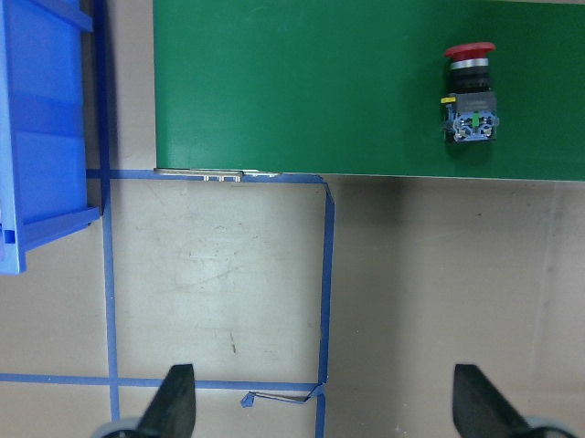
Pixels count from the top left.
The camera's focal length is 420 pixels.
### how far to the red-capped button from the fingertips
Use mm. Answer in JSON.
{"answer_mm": 298}

